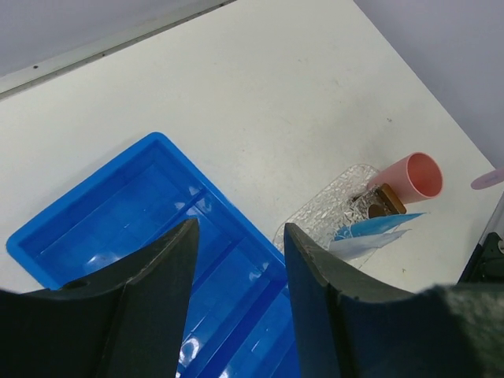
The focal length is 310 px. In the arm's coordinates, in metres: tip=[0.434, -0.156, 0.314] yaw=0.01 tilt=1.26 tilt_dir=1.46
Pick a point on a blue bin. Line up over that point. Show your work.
Blue bin: pixel (239, 332)
Spot straight below the gripper: (169, 277)
Gap right in the picture ≈ 0.098 m
Gap up in the picture ≈ -0.068 m
Picture right, in the arm's axes = (cos(yaw), sin(yaw)) = (cos(0.01), sin(0.01)) = (1.000, 0.010)
Picture up, in the arm's axes = (-sin(yaw), cos(yaw)) = (-0.010, 1.000)
Move = gap right × picture right + gap up × picture up = 0.098 × (1.000, 0.010) + (-0.068) × (-0.010, 1.000) = (0.099, -0.067) m
Goal = tip + move = (0.434, -0.156) + (0.099, -0.067) = (0.533, -0.223) m
Length of the move = √(0.099² + (-0.067)²) = 0.120 m
Lined up already (within 0.02 m)? 0.120 ≥ 0.02, so no
